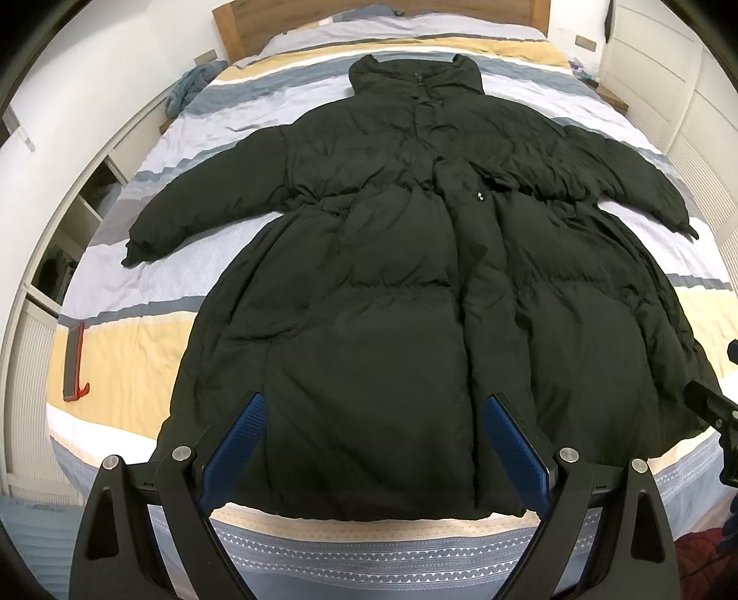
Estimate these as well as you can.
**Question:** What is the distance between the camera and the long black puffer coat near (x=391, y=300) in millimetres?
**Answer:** around 222 mm

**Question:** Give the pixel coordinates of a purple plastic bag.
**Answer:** no purple plastic bag visible

